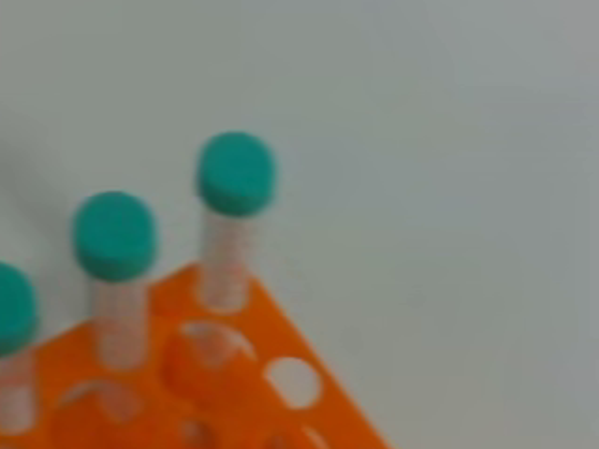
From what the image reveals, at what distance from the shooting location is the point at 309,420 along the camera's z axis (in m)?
0.319

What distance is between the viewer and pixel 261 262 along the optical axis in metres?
0.397

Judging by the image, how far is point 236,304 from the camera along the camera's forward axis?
32.6cm

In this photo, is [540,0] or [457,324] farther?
[540,0]

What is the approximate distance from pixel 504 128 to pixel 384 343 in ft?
0.369

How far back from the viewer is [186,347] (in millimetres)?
325

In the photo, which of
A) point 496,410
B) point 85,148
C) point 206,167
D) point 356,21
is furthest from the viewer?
point 356,21

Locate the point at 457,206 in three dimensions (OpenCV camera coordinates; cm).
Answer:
(5.8, -0.6, 42.4)

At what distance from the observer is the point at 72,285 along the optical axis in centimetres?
38.1

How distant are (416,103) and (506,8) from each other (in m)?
0.070

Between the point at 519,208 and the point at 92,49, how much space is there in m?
0.173

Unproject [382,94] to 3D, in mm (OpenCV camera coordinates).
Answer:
(32, -51, 450)

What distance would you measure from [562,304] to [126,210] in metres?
0.193

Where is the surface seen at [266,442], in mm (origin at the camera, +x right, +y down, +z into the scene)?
(-9, 61, 315)

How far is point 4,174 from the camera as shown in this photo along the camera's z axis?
0.401 m

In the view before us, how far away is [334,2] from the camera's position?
1.554 ft

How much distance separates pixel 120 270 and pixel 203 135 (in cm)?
16.5

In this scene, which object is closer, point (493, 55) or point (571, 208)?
point (571, 208)

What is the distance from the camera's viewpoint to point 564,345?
396 mm

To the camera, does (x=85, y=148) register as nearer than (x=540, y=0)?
Yes

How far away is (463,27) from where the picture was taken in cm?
47.7

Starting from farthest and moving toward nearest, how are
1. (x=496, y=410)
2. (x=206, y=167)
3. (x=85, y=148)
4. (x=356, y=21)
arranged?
1. (x=356, y=21)
2. (x=85, y=148)
3. (x=496, y=410)
4. (x=206, y=167)
